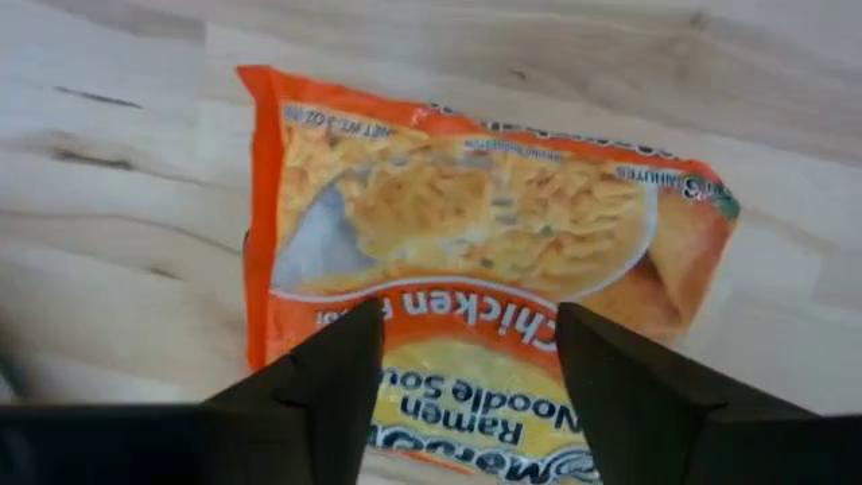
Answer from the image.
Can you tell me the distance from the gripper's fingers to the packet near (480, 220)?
The straight-line distance between the gripper tips and the packet near (480, 220) is 2.6 centimetres.
